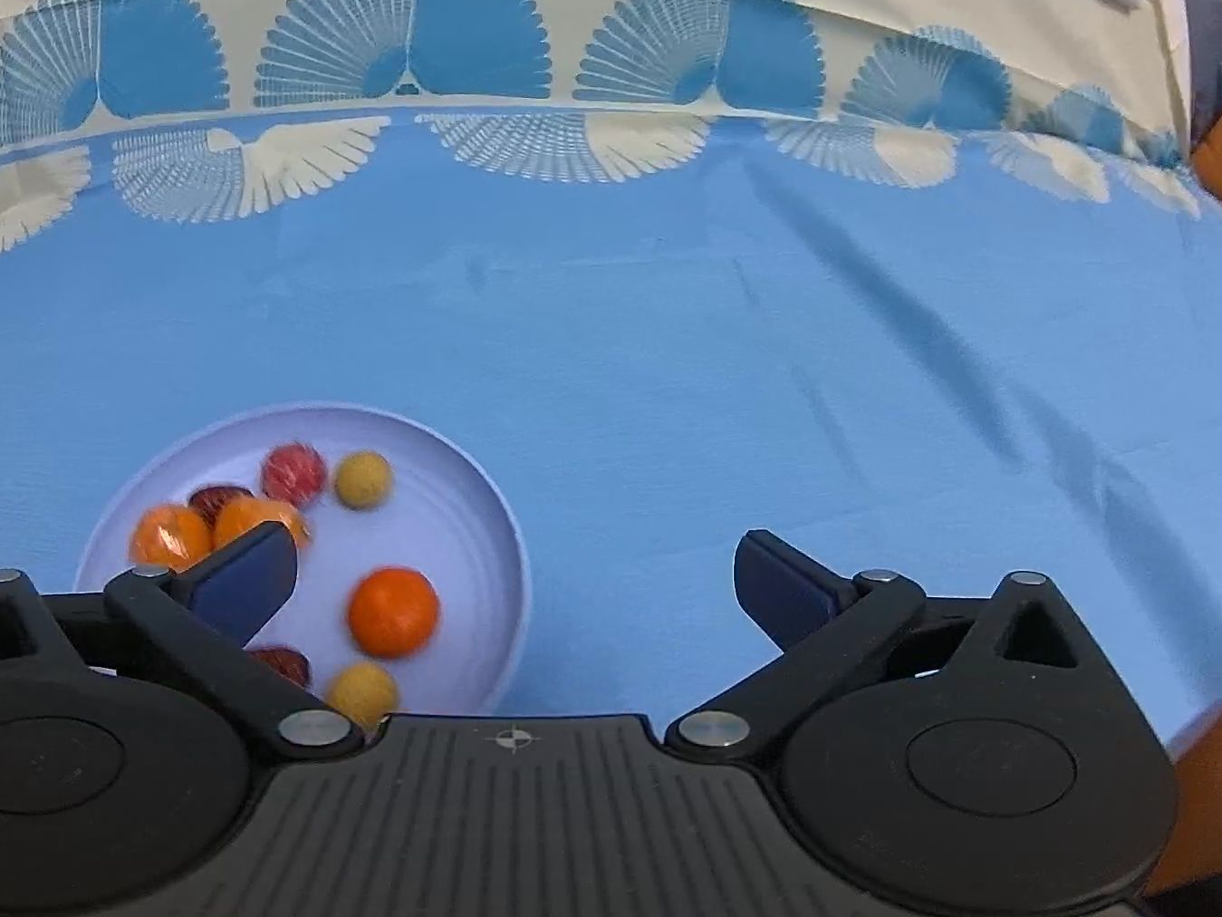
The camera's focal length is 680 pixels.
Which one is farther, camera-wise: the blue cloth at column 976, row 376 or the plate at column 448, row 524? The blue cloth is deeper.
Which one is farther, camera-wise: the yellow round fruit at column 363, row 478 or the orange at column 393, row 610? The yellow round fruit is deeper.
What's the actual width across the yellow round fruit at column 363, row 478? Close to 1.1 inches.
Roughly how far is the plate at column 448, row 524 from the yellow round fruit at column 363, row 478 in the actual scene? Best guess: 1.7 inches.
